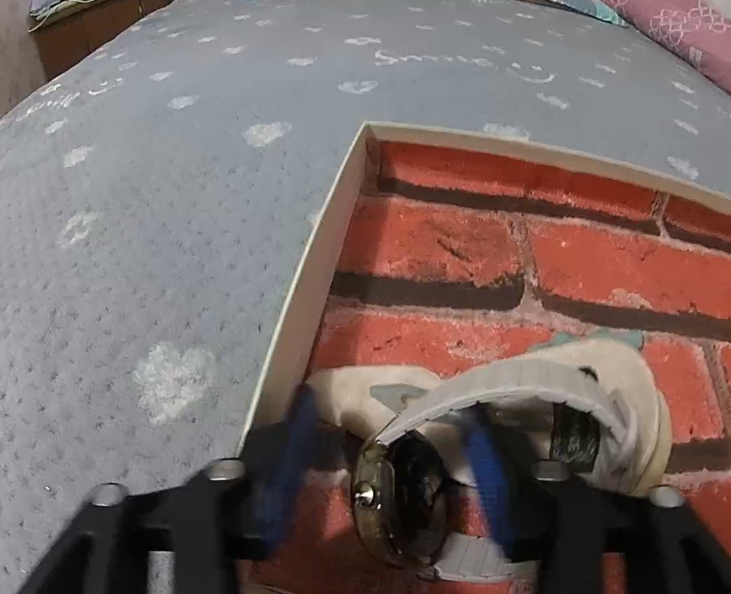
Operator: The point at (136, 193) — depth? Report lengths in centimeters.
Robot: 24.8 cm
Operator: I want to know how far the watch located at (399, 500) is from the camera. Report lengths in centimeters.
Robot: 10.4 cm
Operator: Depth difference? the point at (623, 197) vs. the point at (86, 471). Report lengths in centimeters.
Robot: 9.6 cm
